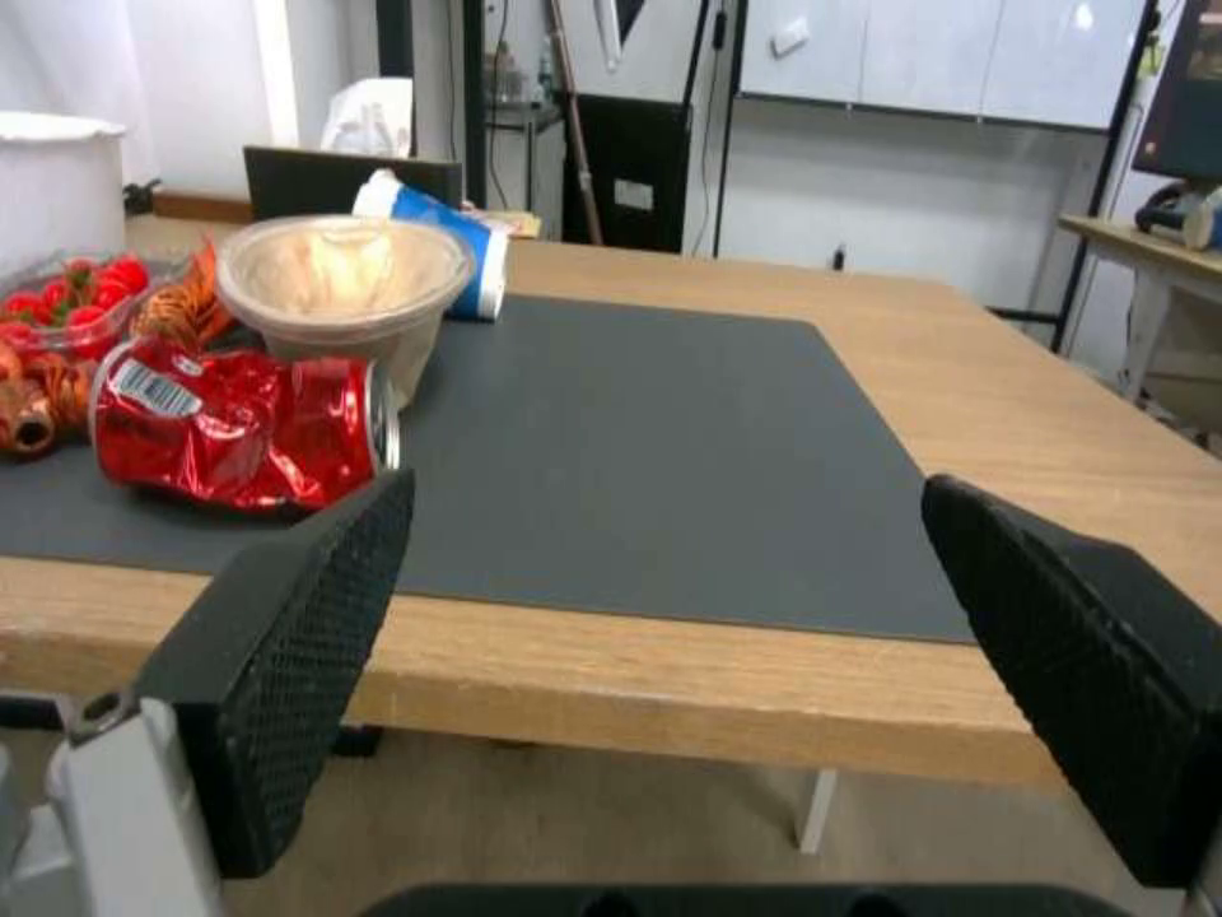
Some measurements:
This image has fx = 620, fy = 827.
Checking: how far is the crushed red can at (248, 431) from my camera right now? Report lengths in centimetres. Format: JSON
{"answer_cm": 28.6}
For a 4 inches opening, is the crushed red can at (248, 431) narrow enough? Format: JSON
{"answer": true}
